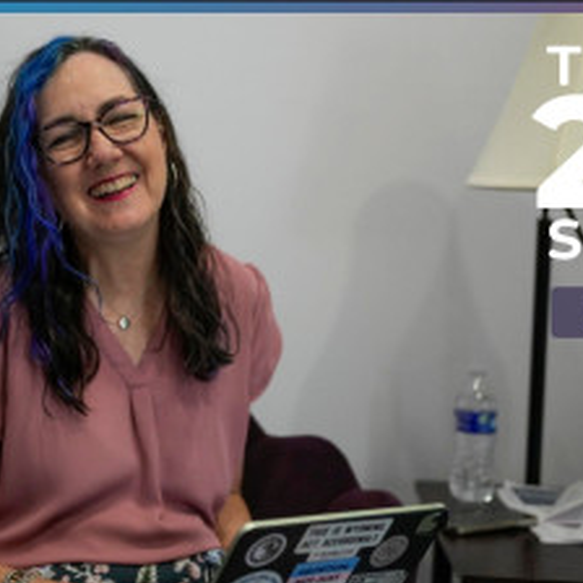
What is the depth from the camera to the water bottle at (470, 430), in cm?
199.8
